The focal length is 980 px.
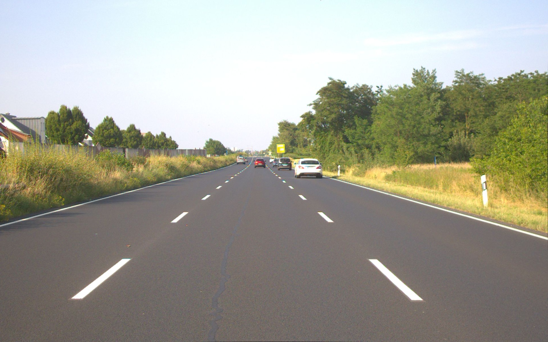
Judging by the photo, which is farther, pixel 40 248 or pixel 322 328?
pixel 40 248

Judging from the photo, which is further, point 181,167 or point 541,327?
point 181,167

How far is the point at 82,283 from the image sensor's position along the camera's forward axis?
11.8 metres

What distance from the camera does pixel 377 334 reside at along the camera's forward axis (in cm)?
836

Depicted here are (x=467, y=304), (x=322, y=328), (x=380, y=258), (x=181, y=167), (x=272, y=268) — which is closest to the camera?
(x=322, y=328)

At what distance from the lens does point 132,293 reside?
35.6 feet

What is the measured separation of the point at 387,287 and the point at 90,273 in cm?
379

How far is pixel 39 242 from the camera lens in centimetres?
1699

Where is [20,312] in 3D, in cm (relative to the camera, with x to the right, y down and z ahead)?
(-250, 143, 972)

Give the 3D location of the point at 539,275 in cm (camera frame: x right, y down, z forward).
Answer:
(346, 139, 1267)

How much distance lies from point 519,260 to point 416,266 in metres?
1.82

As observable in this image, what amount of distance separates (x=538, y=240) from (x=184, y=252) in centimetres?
681

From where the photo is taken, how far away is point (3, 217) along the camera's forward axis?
2187 cm

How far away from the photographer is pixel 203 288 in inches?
446

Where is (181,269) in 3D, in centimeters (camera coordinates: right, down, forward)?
(-121, 136, 1309)

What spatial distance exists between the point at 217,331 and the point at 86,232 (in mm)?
11163

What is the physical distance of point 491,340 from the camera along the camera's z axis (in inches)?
321

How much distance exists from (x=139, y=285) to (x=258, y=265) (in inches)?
98.9

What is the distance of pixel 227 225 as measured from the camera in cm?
2132

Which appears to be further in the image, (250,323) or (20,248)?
(20,248)

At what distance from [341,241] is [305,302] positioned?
720 cm

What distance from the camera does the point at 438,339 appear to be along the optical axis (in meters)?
8.19

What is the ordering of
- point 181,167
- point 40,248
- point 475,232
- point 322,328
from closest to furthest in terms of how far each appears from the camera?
point 322,328 < point 40,248 < point 475,232 < point 181,167
